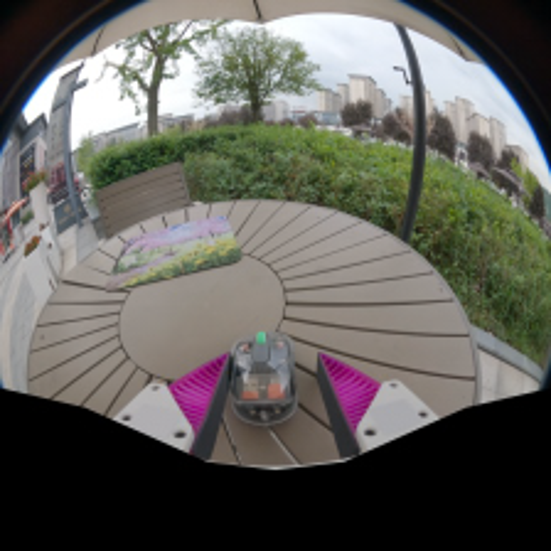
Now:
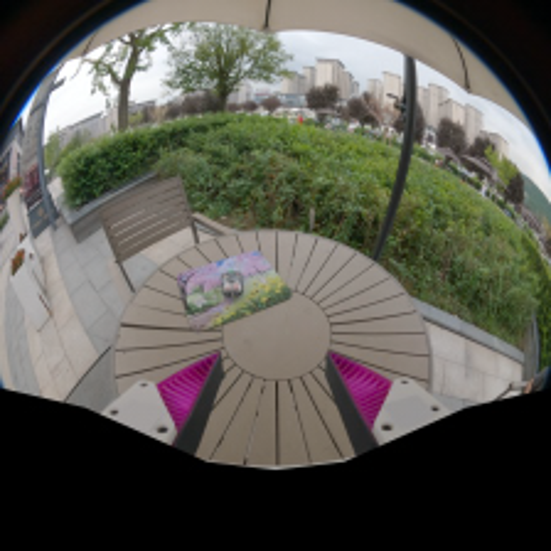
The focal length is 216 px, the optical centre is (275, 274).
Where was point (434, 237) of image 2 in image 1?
[468, 240]
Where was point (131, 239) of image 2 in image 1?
[124, 222]
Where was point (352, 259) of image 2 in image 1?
[353, 227]
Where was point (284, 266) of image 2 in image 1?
[248, 231]
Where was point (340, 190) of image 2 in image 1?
[364, 187]
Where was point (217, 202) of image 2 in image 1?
hidden
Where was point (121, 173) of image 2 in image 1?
hidden
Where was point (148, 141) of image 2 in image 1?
[175, 146]
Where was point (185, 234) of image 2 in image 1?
hidden
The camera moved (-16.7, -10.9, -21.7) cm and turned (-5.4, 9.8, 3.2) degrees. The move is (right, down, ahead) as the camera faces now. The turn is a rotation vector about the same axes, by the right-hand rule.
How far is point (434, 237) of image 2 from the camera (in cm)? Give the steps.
Match in image 1: (468, 240)
Lens distortion: too large to triangulate
Estimated depth ≈ 149.1 cm
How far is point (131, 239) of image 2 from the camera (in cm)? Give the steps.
Match in image 1: (124, 222)
Lens distortion: too large to triangulate
Estimated depth ≈ 89.6 cm
